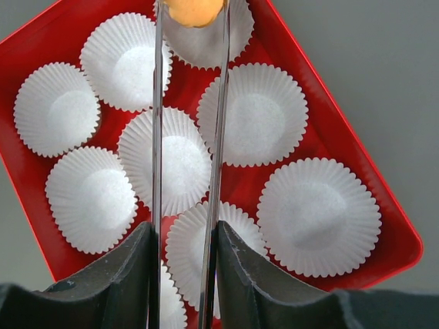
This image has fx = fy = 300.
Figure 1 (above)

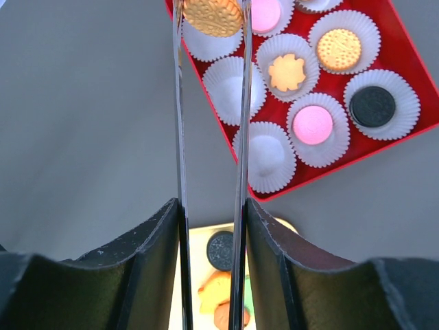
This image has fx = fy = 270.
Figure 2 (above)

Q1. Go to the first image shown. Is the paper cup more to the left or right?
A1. right

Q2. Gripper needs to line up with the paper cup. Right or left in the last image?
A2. right

